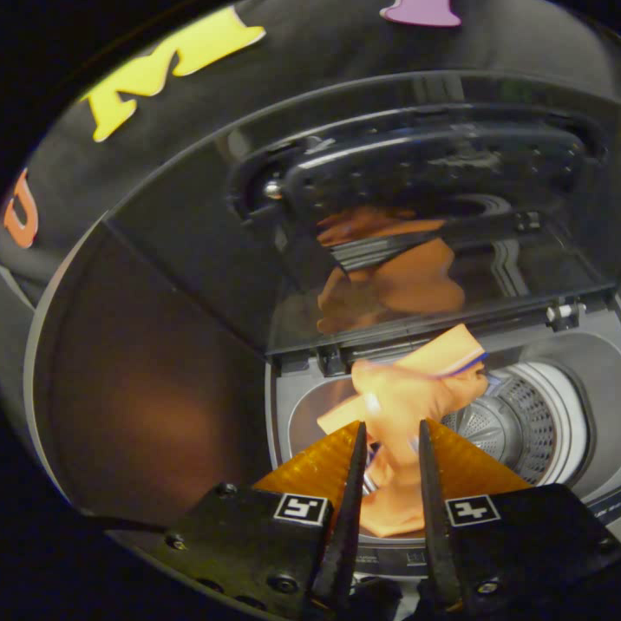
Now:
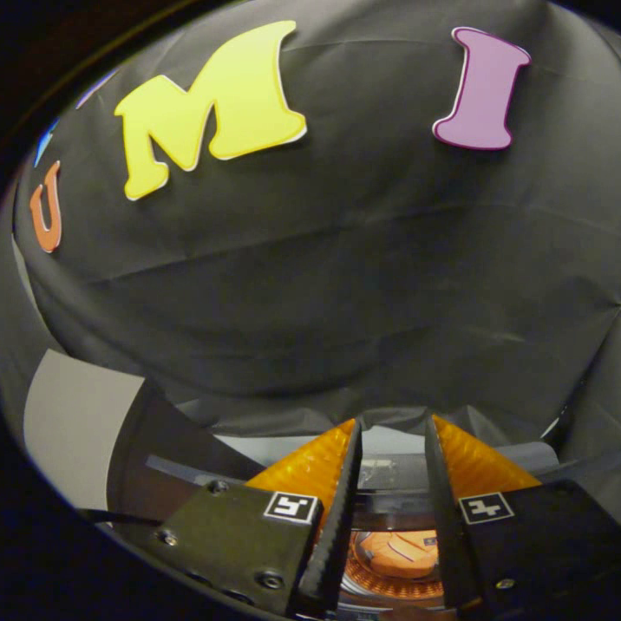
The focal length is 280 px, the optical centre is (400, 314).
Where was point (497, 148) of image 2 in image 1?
[447, 26]
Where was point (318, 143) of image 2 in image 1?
[276, 41]
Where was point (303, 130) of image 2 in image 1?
[261, 34]
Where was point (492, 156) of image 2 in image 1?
[444, 30]
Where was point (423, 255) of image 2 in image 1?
hidden
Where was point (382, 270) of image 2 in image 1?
hidden
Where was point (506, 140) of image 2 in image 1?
[455, 21]
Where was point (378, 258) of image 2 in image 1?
hidden
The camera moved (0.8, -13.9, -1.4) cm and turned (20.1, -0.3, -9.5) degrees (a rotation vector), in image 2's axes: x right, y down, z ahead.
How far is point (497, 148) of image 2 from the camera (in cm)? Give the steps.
In image 1: (447, 26)
Lens distortion: too large to triangulate
Depth ~ 36.5 cm
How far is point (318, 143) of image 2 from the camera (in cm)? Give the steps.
In image 1: (276, 41)
Lens distortion: too large to triangulate
Depth ~ 31.3 cm
